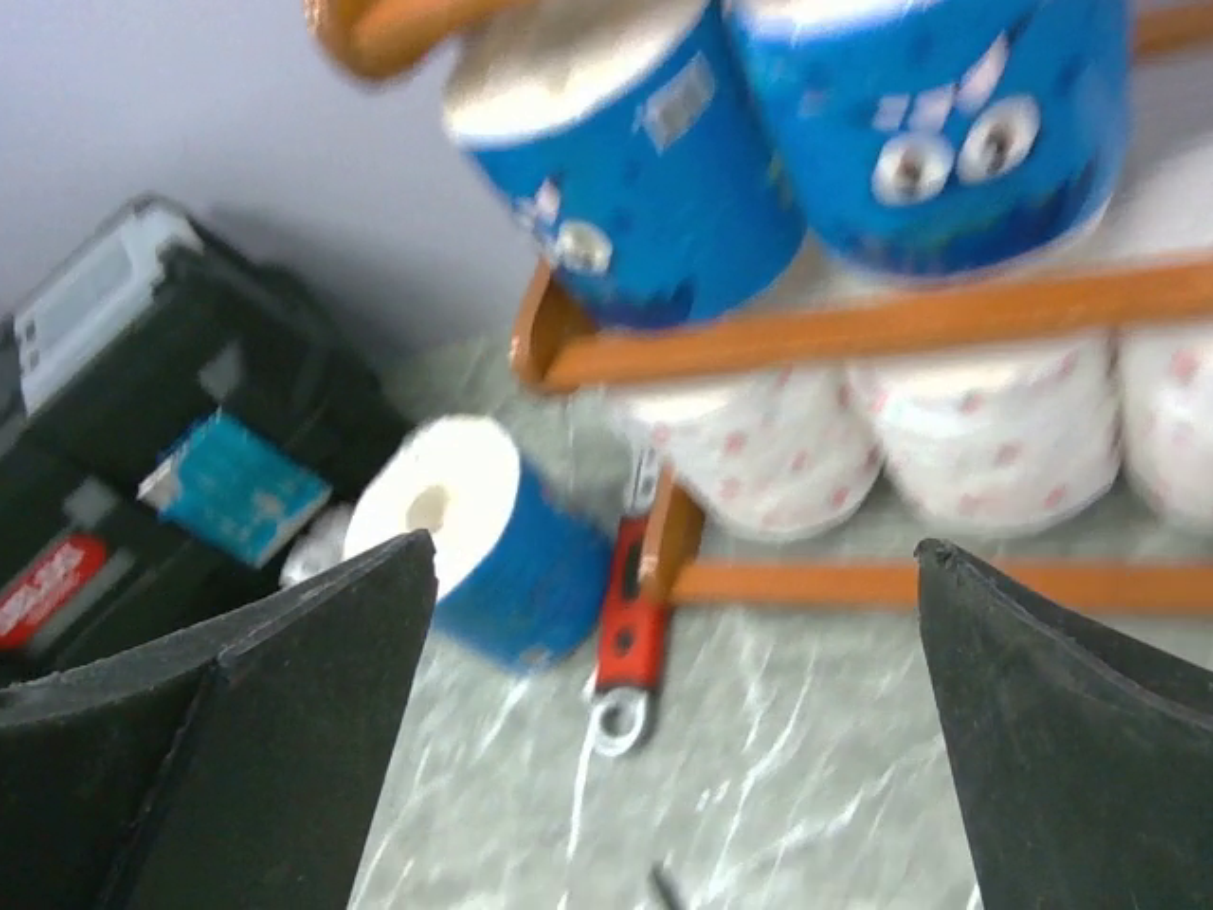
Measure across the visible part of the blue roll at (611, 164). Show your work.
True size ≈ 8.8 cm
Endpoints: (511, 204), (751, 110)
Size in pixels = √((751 - 511)² + (204 - 110)²) = 258 px
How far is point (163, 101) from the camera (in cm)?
50.2
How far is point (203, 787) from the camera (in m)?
0.08
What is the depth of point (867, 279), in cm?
29.0
